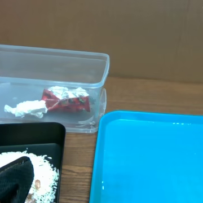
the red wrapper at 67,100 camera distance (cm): 35.4
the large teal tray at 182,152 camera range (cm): 32.4
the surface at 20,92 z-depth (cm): 35.3
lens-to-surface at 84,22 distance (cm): 54.5
